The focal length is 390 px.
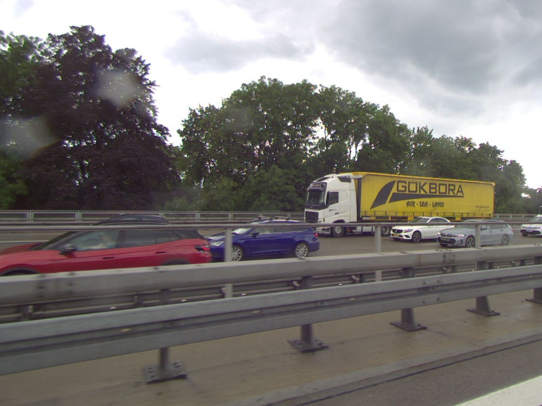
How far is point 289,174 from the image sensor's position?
133 feet

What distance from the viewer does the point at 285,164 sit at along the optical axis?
43.6 meters

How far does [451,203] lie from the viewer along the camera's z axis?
2864 cm

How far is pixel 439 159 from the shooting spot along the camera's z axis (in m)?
49.5

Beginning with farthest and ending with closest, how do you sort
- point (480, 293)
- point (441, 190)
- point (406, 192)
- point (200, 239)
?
1. point (441, 190)
2. point (406, 192)
3. point (200, 239)
4. point (480, 293)

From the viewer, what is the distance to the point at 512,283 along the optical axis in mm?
4687

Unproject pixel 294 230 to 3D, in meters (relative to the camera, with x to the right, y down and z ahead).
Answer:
(0.90, 0.99, 14.81)

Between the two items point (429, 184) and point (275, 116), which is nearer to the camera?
point (429, 184)

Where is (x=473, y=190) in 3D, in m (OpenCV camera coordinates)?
(16.12, -0.95, 29.65)

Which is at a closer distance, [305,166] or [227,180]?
[227,180]

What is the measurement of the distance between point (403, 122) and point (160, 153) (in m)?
31.5

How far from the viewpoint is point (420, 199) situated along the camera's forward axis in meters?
27.4

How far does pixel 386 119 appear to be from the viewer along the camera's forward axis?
45.0 metres

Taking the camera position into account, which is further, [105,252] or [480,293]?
[105,252]

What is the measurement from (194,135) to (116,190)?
22.9m

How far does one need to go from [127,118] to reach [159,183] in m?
11.7

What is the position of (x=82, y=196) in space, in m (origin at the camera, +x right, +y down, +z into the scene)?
(-15.16, -0.49, 33.97)

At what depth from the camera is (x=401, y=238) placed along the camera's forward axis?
71.8ft

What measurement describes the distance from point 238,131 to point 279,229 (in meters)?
31.0

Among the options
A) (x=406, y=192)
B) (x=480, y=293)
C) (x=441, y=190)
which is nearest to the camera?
(x=480, y=293)

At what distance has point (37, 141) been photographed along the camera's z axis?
34960 millimetres

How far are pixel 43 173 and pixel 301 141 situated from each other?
25.1 meters

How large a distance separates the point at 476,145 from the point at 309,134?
4409 centimetres
